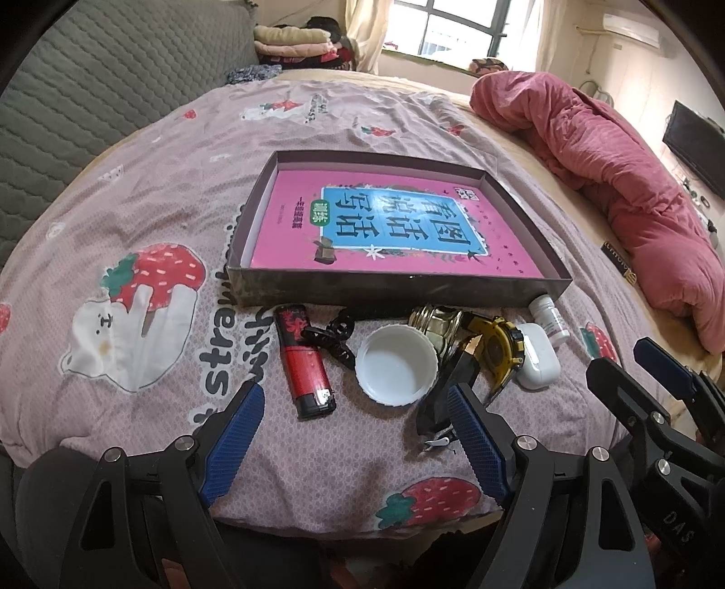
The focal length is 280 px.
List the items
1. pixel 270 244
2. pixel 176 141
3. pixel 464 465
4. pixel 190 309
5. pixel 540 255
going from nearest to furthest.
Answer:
pixel 464 465
pixel 190 309
pixel 270 244
pixel 540 255
pixel 176 141

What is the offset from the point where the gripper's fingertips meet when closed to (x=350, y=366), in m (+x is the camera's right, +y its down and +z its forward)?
(-0.005, 0.002, 0.052)

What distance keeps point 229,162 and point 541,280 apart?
16.37 inches

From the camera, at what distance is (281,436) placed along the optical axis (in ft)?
0.494

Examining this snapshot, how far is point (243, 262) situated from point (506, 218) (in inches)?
12.26

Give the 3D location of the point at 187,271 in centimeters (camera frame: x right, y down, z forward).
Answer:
(-14.5, -3.4, 20.5)

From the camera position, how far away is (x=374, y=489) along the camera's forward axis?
0.144m

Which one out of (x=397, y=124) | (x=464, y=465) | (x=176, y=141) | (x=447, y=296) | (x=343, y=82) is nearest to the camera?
(x=464, y=465)

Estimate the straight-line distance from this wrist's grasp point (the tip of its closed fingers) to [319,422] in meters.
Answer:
0.050

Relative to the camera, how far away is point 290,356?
17.7cm

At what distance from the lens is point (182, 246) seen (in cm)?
22.3

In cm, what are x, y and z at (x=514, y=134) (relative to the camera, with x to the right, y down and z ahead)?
(59.2, -66.8, 78.4)

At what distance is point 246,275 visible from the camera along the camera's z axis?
0.178 m

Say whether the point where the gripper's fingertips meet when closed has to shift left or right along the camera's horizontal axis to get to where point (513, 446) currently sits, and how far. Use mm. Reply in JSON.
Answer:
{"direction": "right", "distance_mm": 48}

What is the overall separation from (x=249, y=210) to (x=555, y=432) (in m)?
0.323

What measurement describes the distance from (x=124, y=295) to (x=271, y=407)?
0.544 feet

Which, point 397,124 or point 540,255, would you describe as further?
point 397,124

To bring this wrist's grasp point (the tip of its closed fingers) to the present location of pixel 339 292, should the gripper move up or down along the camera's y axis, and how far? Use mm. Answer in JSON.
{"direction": "up", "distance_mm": 47}

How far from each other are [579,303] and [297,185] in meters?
0.357

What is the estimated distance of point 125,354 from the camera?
15.6 centimetres

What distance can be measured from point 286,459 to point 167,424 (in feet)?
0.270

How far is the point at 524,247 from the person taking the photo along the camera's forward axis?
0.281 meters

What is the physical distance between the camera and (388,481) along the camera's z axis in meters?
0.147

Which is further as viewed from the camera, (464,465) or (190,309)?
(190,309)

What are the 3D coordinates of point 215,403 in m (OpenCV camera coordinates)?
(-0.091, 0.059, 0.154)

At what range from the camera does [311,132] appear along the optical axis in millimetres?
430
